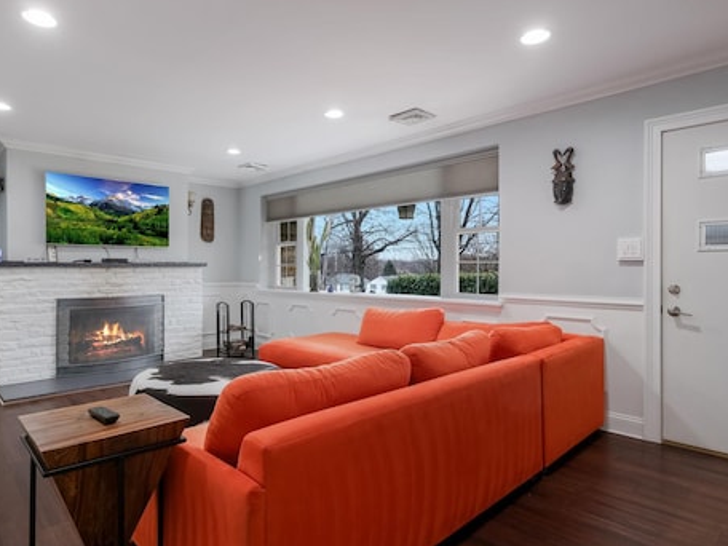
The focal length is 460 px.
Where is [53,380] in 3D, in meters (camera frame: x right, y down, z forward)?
(-3.12, 1.08, 4.37)

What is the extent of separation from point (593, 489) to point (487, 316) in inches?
67.0

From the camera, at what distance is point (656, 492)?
2.56 metres

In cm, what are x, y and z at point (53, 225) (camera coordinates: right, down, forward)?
(-328, -50, 459)

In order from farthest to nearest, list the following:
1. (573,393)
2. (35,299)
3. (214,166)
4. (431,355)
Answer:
(214,166) → (35,299) → (573,393) → (431,355)

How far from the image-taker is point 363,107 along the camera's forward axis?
3.70m

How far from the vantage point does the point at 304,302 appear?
5785mm

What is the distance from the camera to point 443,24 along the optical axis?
248 centimetres

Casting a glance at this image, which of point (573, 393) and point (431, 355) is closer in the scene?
point (431, 355)

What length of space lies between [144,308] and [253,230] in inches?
77.7

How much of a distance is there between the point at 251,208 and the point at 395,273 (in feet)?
8.60

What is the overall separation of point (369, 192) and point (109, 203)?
9.63 ft

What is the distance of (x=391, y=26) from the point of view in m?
2.46

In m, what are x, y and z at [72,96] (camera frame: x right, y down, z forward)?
(-2.16, -1.31, 3.24)

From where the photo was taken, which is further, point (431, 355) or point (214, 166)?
point (214, 166)

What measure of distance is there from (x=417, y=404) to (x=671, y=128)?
8.90 feet

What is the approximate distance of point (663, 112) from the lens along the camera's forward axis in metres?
3.24

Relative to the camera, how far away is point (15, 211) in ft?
14.4

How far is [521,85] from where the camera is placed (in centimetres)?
334

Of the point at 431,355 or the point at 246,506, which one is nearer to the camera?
the point at 246,506

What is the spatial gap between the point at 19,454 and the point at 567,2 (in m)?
4.02

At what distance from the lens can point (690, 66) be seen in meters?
3.09

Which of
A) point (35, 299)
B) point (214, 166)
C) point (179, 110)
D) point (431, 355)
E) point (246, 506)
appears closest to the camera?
point (246, 506)
